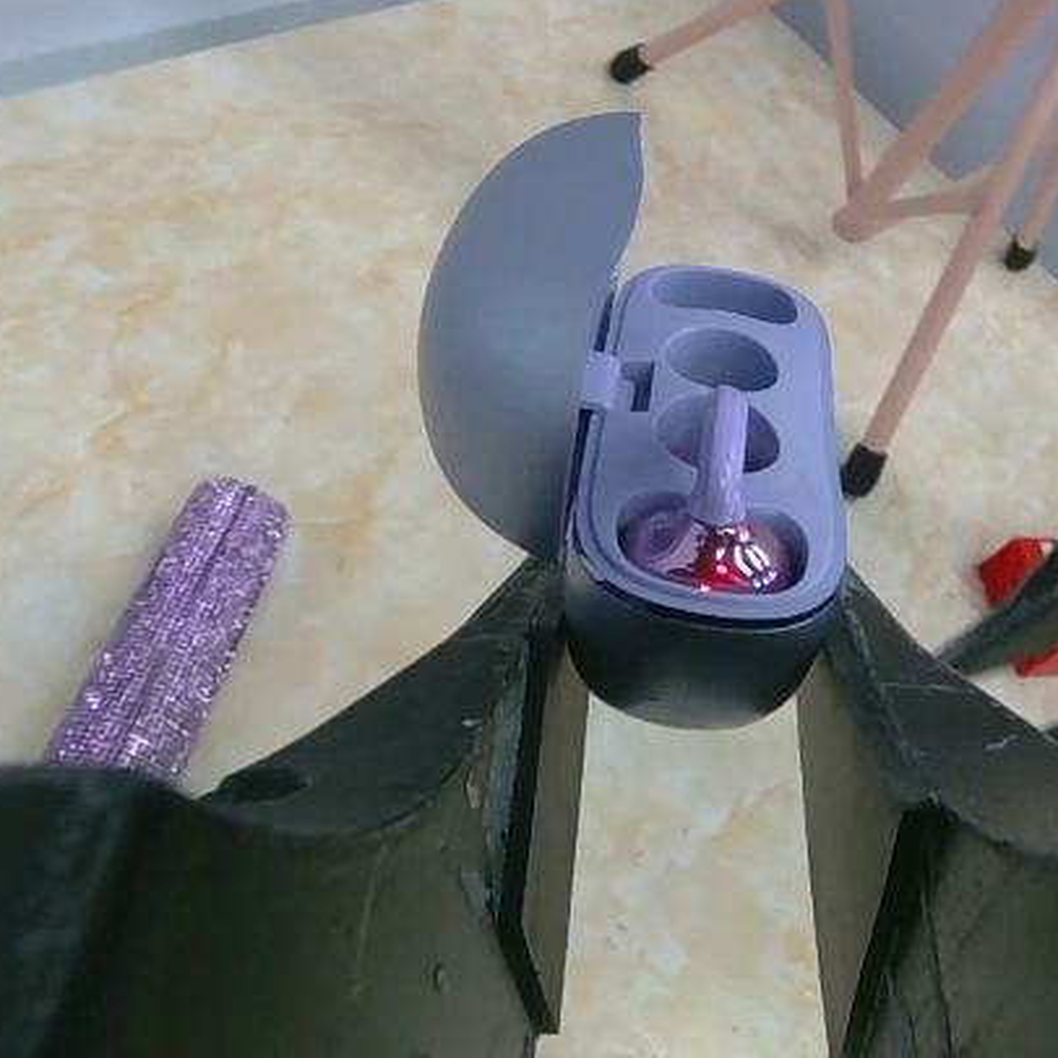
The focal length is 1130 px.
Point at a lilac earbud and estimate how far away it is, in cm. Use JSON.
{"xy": [697, 543], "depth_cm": 10.8}
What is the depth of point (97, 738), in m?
0.333
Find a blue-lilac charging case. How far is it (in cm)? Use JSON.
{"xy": [574, 366], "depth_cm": 11.1}
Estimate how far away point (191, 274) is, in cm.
48.5
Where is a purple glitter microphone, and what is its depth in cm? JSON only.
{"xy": [144, 699], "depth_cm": 34.4}
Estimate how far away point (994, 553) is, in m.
0.612
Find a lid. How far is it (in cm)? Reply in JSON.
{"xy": [535, 243], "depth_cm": 11.4}
